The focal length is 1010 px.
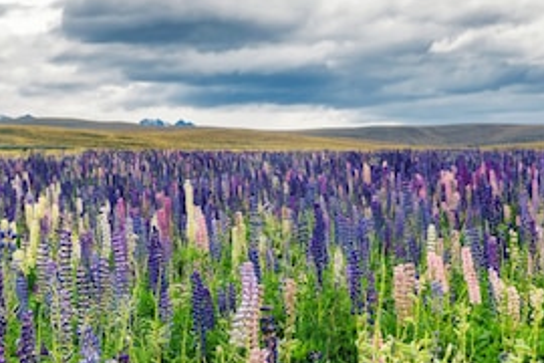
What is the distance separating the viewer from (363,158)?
77.7ft

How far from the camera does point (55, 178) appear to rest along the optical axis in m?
18.4

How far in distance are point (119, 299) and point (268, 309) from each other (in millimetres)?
2177

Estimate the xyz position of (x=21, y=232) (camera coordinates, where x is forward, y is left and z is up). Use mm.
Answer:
(13098, 3311, -675)

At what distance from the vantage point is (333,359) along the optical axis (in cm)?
880

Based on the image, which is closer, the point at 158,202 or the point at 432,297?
the point at 432,297

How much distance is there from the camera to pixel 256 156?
88.8 ft

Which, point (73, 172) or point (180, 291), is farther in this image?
point (73, 172)

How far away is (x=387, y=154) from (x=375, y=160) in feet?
9.19

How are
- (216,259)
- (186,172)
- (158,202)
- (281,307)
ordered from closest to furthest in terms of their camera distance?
1. (281,307)
2. (216,259)
3. (158,202)
4. (186,172)

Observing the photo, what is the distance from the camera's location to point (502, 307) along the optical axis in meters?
8.62

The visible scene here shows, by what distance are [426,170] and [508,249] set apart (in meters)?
5.93

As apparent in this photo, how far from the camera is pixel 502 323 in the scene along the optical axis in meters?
8.62

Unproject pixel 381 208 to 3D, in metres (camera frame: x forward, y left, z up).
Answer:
(13.97, -1.51, -0.38)

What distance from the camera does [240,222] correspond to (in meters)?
12.5

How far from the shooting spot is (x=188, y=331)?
30.8ft

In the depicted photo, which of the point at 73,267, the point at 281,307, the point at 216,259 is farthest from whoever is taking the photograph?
the point at 216,259

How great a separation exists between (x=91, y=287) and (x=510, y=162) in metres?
14.3

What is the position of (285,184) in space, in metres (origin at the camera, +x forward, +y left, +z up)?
(17.03, -0.22, -0.06)

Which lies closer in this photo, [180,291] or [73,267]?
[73,267]

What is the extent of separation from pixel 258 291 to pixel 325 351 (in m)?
2.86

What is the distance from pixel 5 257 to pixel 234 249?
9.77 ft

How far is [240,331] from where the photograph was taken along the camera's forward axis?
6.23 m
